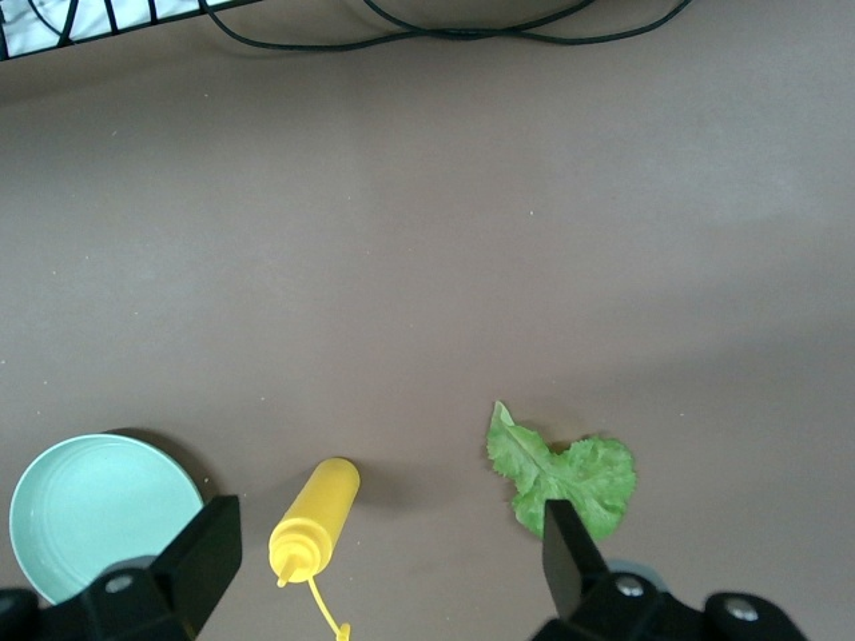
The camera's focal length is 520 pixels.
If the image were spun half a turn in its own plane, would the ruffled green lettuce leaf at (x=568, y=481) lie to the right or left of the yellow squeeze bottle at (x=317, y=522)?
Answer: left
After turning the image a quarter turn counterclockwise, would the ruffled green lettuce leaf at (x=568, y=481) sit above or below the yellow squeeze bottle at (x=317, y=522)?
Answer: above
